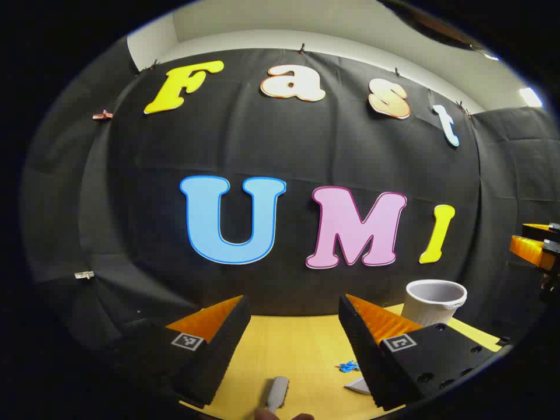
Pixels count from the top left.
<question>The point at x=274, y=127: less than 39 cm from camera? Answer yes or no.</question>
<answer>no</answer>
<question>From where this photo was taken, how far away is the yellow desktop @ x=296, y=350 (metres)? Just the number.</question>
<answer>0.441</answer>
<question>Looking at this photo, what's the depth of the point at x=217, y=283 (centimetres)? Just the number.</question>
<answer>54.9</answer>
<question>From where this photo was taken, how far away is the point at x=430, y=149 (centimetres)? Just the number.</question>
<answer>51.4</answer>
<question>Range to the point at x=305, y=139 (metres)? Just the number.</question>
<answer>0.520</answer>
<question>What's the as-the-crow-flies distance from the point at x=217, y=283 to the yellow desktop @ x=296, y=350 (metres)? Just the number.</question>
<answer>0.367</answer>
